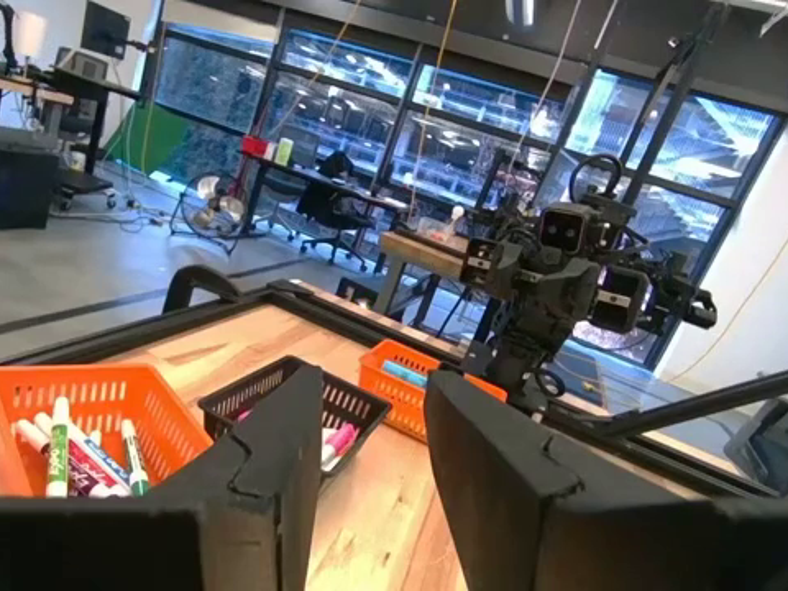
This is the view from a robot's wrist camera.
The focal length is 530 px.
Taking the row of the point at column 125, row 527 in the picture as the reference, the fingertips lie above it.
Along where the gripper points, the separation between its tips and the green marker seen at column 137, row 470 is 17.8 cm.
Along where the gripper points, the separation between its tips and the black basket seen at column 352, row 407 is 33.3 cm.
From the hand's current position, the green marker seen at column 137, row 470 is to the left.
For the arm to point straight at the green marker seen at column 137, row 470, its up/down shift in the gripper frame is 15.7 cm down.
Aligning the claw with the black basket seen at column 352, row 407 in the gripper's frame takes 1.0 cm to the right and 20.6 cm down.
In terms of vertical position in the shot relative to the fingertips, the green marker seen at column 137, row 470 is further down.
